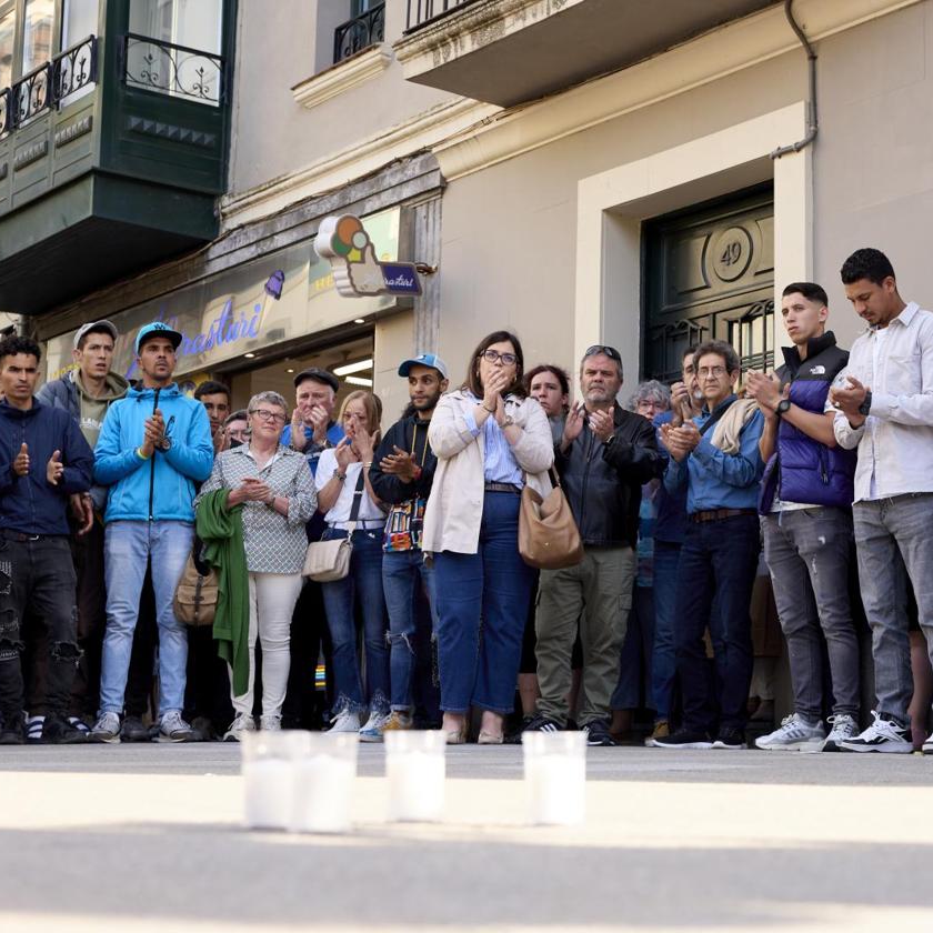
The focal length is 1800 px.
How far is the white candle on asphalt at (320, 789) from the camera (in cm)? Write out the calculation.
Edges: (324, 754), (324, 833)
Actual size ≈ 13.7 cm
Apparent size = 833 - 754 = 79 px
Depth = focal length × actual size / apparent size = 1800 × 13.7 / 79 = 312.2 cm
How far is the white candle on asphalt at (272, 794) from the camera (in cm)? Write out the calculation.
Edges: (268, 758), (268, 829)
Actual size ≈ 12.3 cm
Apparent size = 829 - 758 = 71 px
Depth = focal length × actual size / apparent size = 1800 × 12.3 / 71 = 311.8 cm
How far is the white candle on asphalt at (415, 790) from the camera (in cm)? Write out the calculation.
Edges: (415, 751), (415, 822)
Actual size ≈ 13.4 cm
Apparent size = 822 - 751 = 71 px
Depth = focal length × actual size / apparent size = 1800 × 13.4 / 71 = 339.7 cm
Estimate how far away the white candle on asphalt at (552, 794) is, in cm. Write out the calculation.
Edges: (556, 754), (556, 825)
Actual size ≈ 13.2 cm
Apparent size = 825 - 754 = 71 px
Depth = focal length × actual size / apparent size = 1800 × 13.2 / 71 = 334.6 cm
